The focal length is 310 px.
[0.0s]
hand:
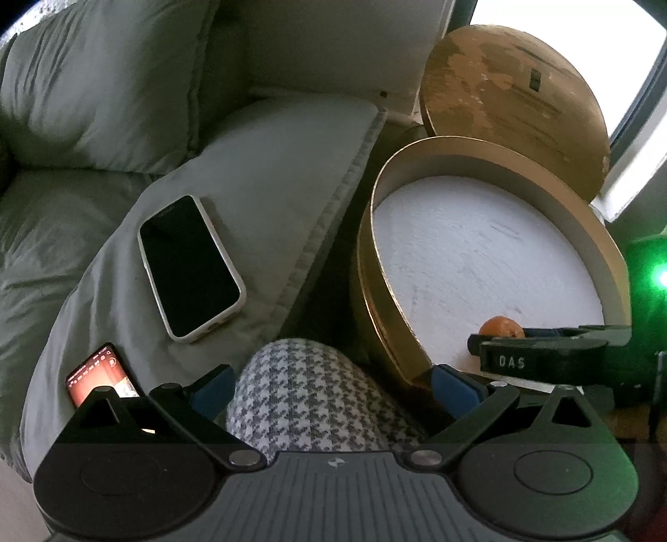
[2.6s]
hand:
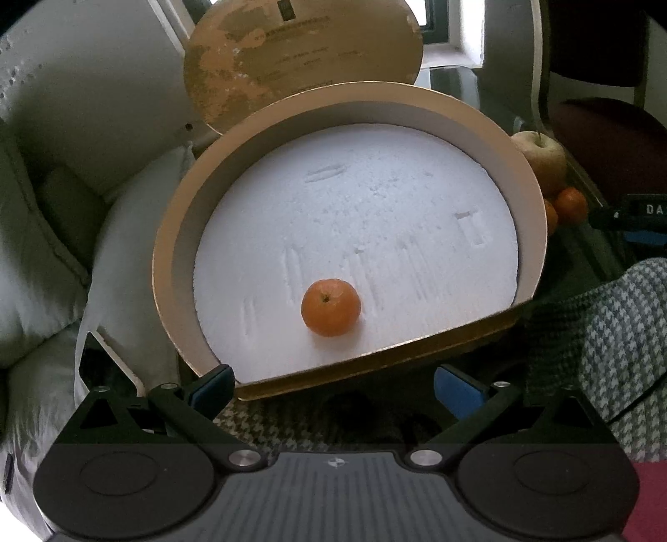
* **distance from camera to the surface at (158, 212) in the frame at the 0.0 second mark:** 31 centimeters.
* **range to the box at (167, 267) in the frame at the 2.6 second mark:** 28 centimeters.
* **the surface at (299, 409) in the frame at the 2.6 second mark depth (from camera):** 26 centimeters.
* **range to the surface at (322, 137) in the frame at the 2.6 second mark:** 37 centimeters.
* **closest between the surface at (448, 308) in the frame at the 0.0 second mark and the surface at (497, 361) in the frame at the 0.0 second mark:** The surface at (497, 361) in the frame at the 0.0 second mark.
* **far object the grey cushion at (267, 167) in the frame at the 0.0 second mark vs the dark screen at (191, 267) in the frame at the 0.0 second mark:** The grey cushion.
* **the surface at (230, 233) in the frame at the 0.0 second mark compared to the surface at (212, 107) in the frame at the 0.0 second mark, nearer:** The surface at (230, 233) in the frame at the 0.0 second mark.
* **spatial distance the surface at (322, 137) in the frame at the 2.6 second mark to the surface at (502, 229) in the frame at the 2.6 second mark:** 25 centimeters.
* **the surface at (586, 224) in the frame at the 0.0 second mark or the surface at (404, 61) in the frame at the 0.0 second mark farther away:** The surface at (404, 61) in the frame at the 0.0 second mark.
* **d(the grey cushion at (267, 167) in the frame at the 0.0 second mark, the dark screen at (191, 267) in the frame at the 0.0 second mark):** 16 centimeters.
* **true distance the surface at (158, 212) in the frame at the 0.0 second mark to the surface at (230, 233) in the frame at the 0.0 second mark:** 10 centimeters.
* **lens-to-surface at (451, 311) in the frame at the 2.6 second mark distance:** 25 centimeters.
